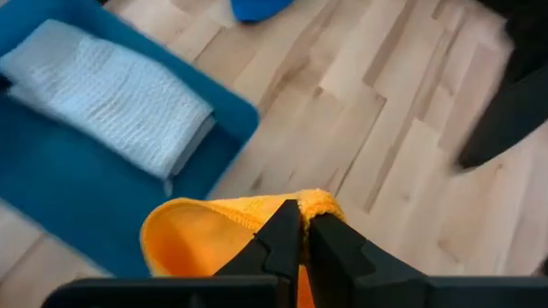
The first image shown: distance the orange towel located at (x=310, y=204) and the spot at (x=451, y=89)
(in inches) 17.1
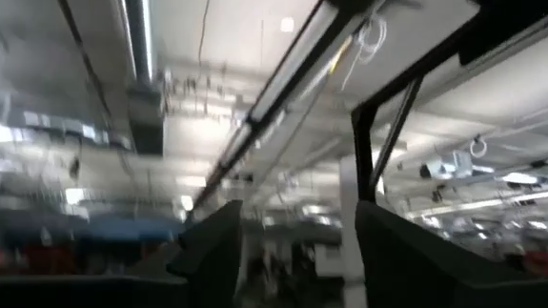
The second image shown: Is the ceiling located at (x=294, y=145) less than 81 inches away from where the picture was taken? No.
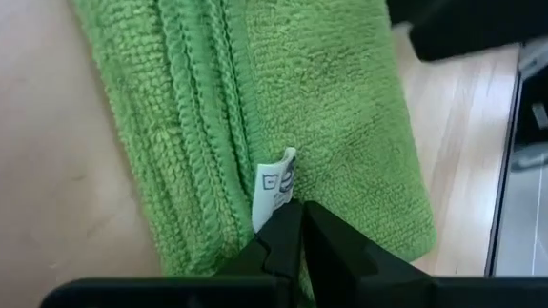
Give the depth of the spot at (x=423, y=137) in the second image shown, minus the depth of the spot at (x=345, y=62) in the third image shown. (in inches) 145.0
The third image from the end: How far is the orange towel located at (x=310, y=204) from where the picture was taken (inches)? 3.8
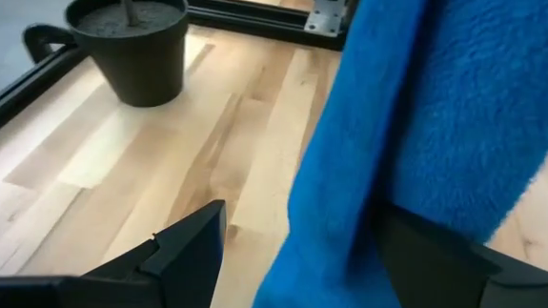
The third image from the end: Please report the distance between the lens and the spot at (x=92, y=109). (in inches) 128.9
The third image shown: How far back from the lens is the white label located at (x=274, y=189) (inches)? 3.6
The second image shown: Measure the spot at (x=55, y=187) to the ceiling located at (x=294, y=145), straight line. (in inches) 134.1
